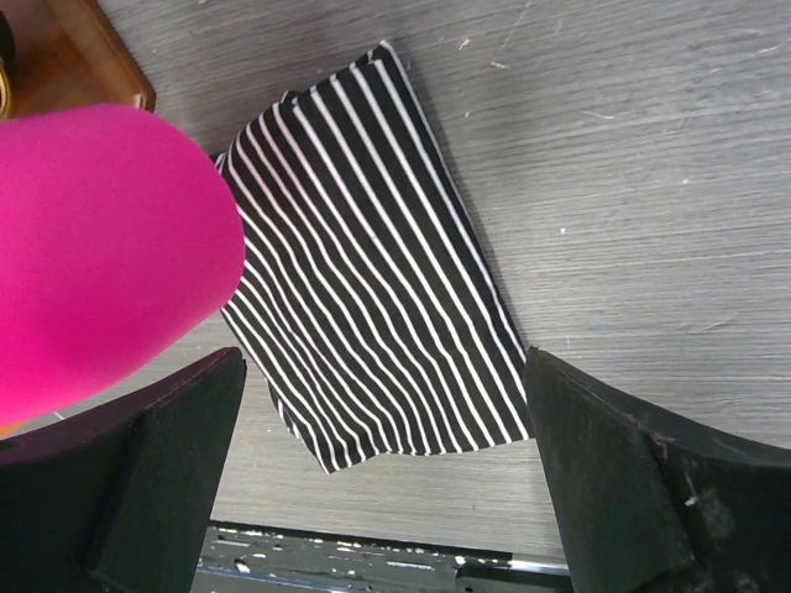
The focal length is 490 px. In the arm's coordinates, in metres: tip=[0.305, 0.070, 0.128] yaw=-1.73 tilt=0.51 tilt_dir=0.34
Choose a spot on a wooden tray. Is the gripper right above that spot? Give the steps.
Wooden tray: pixel (76, 62)
Going straight down, the gripper lands at: (434, 259)
Error right in the image: about -0.190 m
Error up in the image: about 0.087 m
Image right, in the arm's axes = (cos(yaw), sin(yaw)) = (cos(-1.73), sin(-1.73)) = (-0.159, -0.987)
Image up, in the arm's axes = (-sin(yaw), cos(yaw)) = (0.987, -0.159)
Move = error right * image right + error up * image up = -0.190 * (-0.159, -0.987) + 0.087 * (0.987, -0.159) = (0.116, 0.174) m
Goal = tip + move = (0.305, 0.070) + (0.116, 0.174) = (0.421, 0.244) m
Length of the move = sqrt(0.116^2 + 0.174^2) = 0.209 m
Lined up (within 0.02 m)? 0.209 >= 0.02, so no
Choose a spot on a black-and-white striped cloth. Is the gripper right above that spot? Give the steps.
Black-and-white striped cloth: pixel (366, 308)
Going straight down, the gripper lands at: (434, 259)
Error right in the image: about -0.035 m
Error up in the image: about -0.032 m
Image right, in the arm's axes = (cos(yaw), sin(yaw)) = (cos(-1.73), sin(-1.73)) = (-0.159, -0.987)
Image up, in the arm's axes = (-sin(yaw), cos(yaw)) = (0.987, -0.159)
Move = error right * image right + error up * image up = -0.035 * (-0.159, -0.987) + (-0.032) * (0.987, -0.159) = (-0.026, 0.040) m
Goal = tip + move = (0.305, 0.070) + (-0.026, 0.040) = (0.279, 0.110) m
Length of the move = sqrt((-0.026)^2 + 0.040^2) = 0.048 m
Lined up (within 0.02 m)? 0.048 >= 0.02, so no
